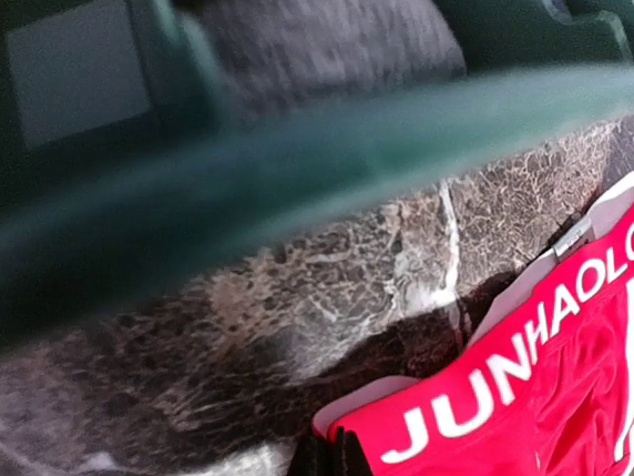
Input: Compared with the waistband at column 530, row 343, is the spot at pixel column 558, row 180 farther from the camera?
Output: Yes
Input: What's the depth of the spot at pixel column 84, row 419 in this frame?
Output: ~0.083 m
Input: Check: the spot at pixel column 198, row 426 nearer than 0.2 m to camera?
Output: Yes
